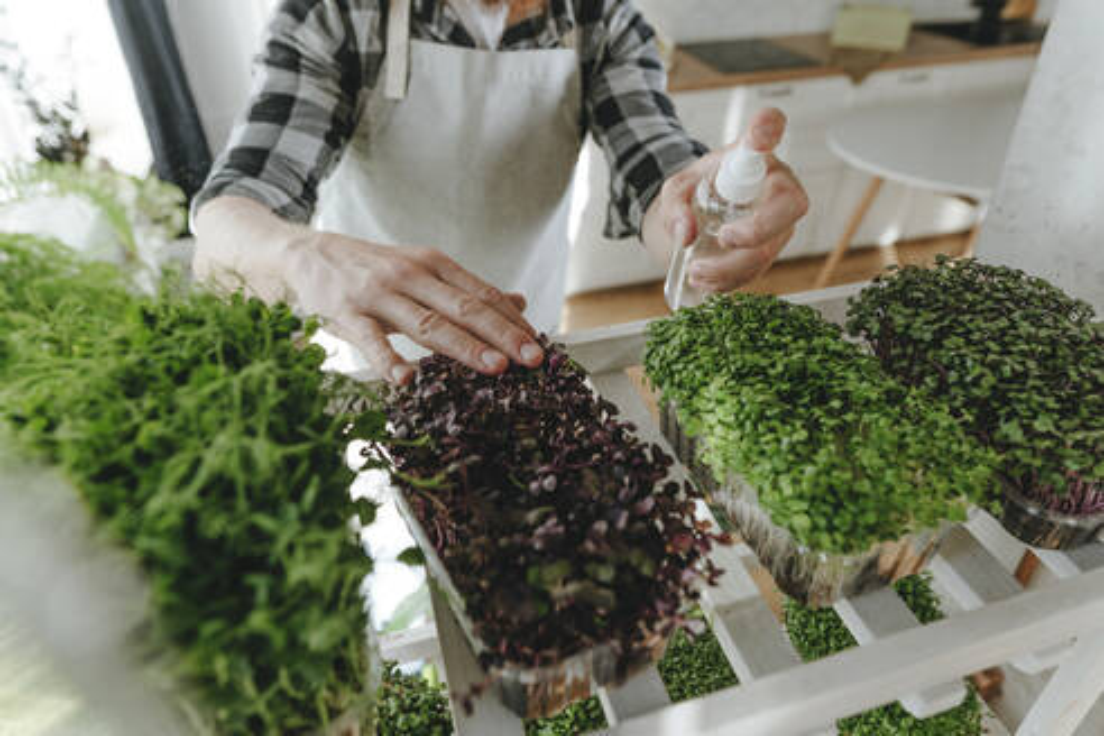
the plastic growing tray at (788, 553) distance to camera ... 45.9 centimetres
estimated 3D distance, the white table at (925, 151) to the potted plant at (544, 528) ... 146.1 centimetres
far object the potted plant at (544, 528) vs the white table ... the white table
